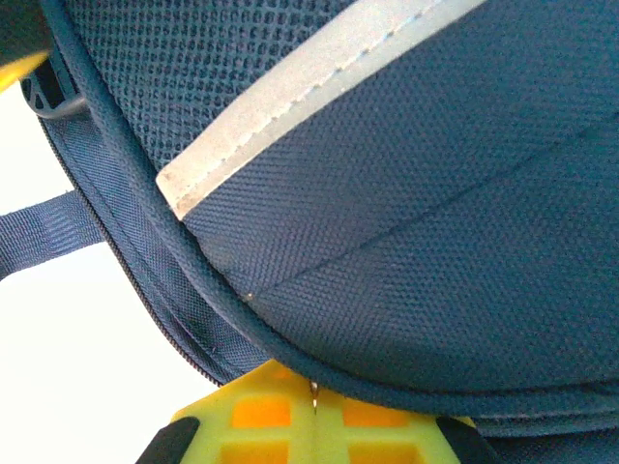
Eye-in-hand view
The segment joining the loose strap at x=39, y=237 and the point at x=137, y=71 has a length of 121 millimetres.
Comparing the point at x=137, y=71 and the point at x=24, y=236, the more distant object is the point at x=24, y=236.
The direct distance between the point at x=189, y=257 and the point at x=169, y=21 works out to 41 millimetres.
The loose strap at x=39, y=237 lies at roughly 152 millimetres from the camera.
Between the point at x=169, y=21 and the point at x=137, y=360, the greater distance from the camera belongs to the point at x=137, y=360.
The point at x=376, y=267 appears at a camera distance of 61 millimetres.
